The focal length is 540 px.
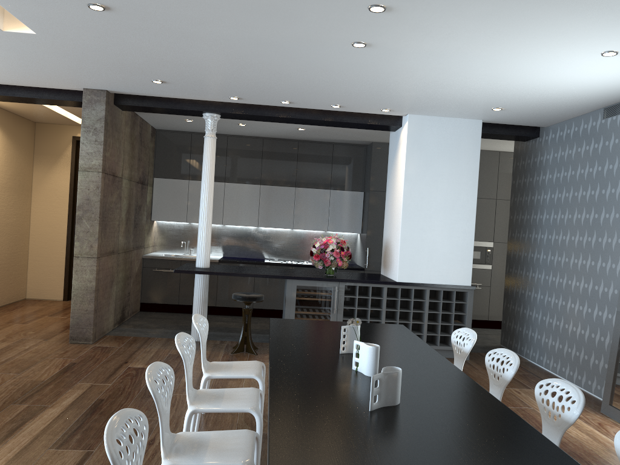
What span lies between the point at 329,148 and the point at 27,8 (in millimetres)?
5841

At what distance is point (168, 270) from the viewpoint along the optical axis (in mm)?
8623

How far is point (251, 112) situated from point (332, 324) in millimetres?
3242

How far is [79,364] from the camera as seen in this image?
5.47 meters

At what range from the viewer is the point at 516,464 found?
2.02m

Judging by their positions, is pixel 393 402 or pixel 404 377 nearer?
pixel 393 402

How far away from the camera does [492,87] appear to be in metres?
5.14

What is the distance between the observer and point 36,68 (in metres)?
5.50

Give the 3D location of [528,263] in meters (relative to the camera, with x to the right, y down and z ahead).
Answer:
(2.88, 0.40, 7.08)

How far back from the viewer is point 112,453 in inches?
70.0

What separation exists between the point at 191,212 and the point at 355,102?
402 centimetres

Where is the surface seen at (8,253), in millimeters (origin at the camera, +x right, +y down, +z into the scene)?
(-4718, 326, 8392)

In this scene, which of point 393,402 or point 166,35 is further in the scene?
point 166,35

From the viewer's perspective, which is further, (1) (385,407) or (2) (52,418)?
(2) (52,418)

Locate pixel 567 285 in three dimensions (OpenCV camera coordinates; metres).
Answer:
(2.93, 0.60, 6.13)

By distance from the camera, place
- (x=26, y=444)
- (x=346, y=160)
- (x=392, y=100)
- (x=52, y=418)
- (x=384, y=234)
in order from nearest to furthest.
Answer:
(x=26, y=444)
(x=52, y=418)
(x=392, y=100)
(x=384, y=234)
(x=346, y=160)

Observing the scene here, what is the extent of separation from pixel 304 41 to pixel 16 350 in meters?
4.54

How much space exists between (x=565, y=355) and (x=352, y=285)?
2.53 m

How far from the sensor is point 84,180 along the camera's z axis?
6.29 meters

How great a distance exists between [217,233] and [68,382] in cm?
477

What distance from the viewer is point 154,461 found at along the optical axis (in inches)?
136

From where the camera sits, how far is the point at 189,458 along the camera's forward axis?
2.55 meters

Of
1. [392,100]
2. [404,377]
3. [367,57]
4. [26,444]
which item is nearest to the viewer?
[404,377]
